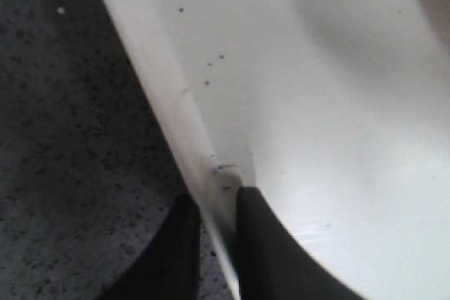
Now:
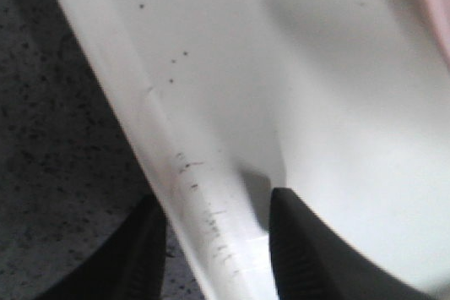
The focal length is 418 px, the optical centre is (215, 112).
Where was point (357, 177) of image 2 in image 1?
[397, 189]
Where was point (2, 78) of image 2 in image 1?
[74, 80]
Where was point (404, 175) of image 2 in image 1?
[442, 188]
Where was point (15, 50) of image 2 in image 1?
[88, 55]
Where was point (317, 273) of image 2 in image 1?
on the gripper
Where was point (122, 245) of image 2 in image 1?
on the gripper
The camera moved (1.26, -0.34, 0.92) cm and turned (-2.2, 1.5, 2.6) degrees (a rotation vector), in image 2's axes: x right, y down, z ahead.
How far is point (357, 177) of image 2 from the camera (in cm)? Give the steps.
Match in image 1: (397, 189)
Lens distortion: small
Corrected for the turn = (397, 189) rotated by (2.2, -1.5, -2.6) degrees = (386, 164)
Parallax in x = 386 - 357 = 29 px
Pixels from centre = 386 - 215 = 171 px
Depth = (focal length · move right - pixels from centre · move ahead) / parallax = (418 · 1.26 - 171 · 0.92) / 29 = (526.68 - 157.32) / 29 = 369.36 / 29 = 12.7 cm
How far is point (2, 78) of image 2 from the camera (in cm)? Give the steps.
Match in image 1: (74, 80)
Lens distortion: small
Corrected for the turn = (74, 80) rotated by (2.2, -1.5, -2.6) degrees = (60, 70)
Parallax in x = 60 - 2 = 58 px
Pixels from centre = 60 - 215 = -155 px
Depth = (focal length · move right - pixels from centre · move ahead) / parallax = (418 · 1.26 - (-155) · 0.92) / 58 = (526.68 - (-142.6)) / 58 = 669.28 / 58 = 11.5 cm
